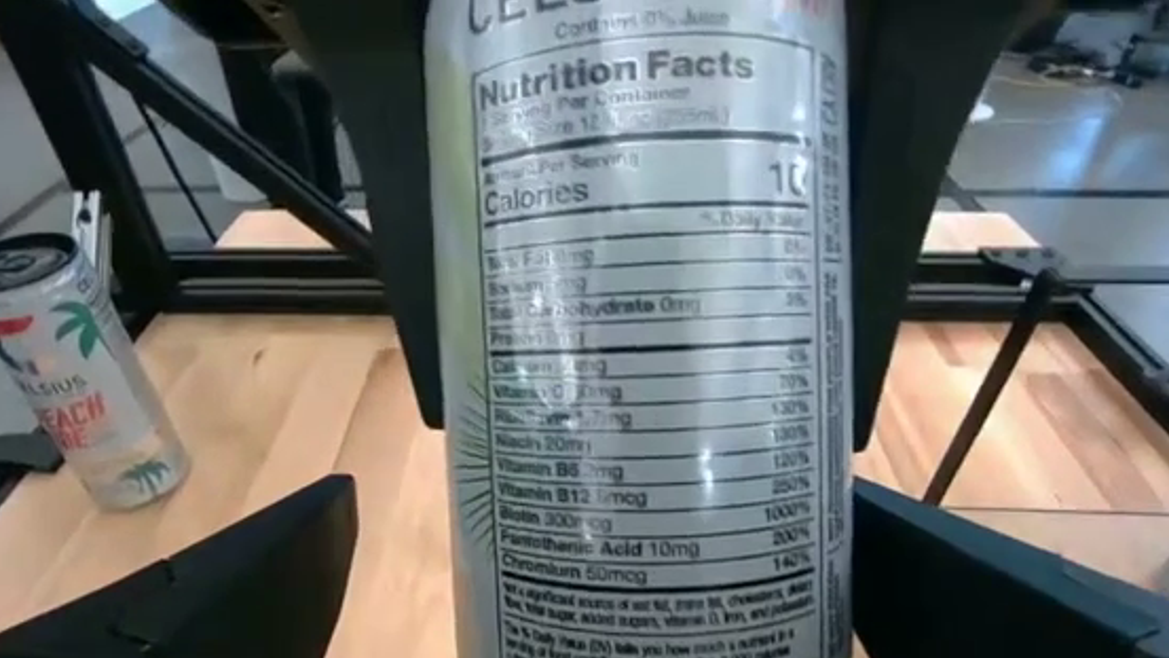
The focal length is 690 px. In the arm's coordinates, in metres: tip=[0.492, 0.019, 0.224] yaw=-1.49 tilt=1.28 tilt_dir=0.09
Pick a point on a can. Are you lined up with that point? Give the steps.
Can: at (652, 377)
Spot straight below the gripper: (594, 497)
Error right in the picture ≈ 0.005 m
Error up in the picture ≈ -0.014 m, ignoring height (the point only appears above the landing spot because of the viewpoint)
Picture right, in the arm's axes = (cos(yaw), sin(yaw)) = (cos(-1.49), sin(-1.49)) = (0.081, -0.997)
Picture up, in the arm's axes = (-sin(yaw), cos(yaw)) = (0.997, 0.081)
Move = error right × picture right + error up × picture up = 0.005 × (0.081, -0.997) + (-0.014) × (0.997, 0.081) = (-0.014, -0.006) m
Goal = tip + move = (0.492, 0.019) + (-0.014, -0.006) = (0.478, 0.013) m
Distance to move = √((-0.014)² + (-0.006)²) = 0.015 m
Lined up (within 0.02 m)? 0.015 < 0.02, so yes
